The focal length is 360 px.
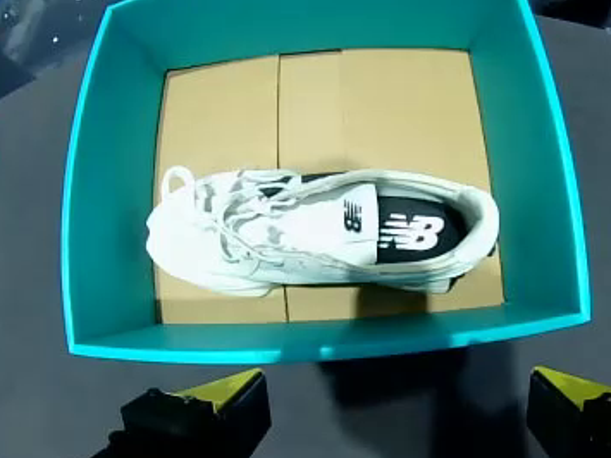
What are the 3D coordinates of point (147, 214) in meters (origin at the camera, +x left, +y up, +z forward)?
(0.170, 0.017, 0.363)

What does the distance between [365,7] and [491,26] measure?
12.2 centimetres

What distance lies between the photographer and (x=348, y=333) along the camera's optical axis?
0.799ft

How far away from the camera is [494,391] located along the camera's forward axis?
305 millimetres

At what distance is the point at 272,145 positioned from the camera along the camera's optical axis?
1.191 ft

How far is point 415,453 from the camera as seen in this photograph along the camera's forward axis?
0.308m

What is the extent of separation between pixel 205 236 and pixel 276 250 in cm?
6.6

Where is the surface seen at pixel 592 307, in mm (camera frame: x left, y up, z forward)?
(-308, -86, 301)

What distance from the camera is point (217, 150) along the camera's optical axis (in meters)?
0.371

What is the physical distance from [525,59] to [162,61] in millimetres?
371

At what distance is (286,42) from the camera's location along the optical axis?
354mm

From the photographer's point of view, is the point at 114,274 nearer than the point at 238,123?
Yes

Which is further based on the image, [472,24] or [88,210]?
[472,24]

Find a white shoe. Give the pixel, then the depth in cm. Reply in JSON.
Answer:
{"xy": [320, 226], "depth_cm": 24.6}

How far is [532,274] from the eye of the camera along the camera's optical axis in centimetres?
25.1

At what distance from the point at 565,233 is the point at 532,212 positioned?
5.1cm

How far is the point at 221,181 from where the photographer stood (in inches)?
11.34

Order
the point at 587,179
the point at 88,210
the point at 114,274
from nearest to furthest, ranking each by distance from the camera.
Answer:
the point at 88,210, the point at 114,274, the point at 587,179
